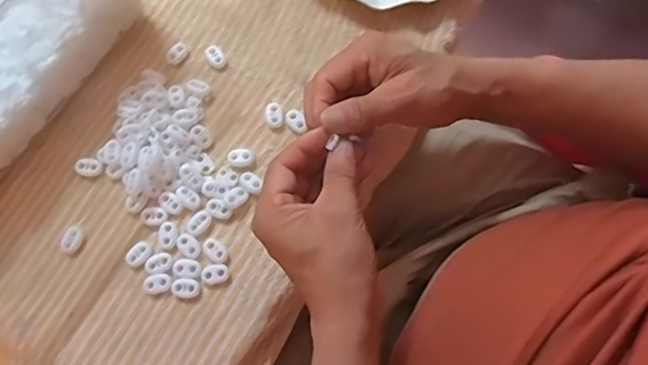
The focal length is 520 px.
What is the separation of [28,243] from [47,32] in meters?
0.176

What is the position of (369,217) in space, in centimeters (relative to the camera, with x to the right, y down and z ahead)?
(4.5, 3.5, 51.8)

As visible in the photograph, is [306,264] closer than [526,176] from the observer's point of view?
Yes

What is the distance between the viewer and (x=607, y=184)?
44.8 cm

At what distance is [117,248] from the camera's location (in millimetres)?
425

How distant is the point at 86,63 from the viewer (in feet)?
1.423

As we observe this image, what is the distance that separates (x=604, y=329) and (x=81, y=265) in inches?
14.99

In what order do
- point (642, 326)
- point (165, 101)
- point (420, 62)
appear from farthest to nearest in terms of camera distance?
point (165, 101), point (420, 62), point (642, 326)

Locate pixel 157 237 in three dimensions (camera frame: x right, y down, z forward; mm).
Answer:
(-136, 45, 423)

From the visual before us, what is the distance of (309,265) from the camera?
32.9 cm

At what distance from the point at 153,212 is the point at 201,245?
0.158 feet

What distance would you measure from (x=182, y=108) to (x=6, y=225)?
181 mm

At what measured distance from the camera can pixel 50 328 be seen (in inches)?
16.03

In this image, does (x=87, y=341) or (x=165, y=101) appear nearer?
(x=87, y=341)

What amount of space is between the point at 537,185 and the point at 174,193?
0.313 meters

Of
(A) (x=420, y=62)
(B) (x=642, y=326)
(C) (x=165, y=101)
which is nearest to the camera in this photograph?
(B) (x=642, y=326)

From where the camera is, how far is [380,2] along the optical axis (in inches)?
18.28

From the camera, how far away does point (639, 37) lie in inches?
43.25

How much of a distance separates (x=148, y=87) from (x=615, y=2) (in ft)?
3.544

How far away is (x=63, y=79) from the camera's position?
422 mm

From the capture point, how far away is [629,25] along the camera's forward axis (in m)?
1.107

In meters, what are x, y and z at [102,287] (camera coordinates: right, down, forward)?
(-0.178, 0.084, 0.417)
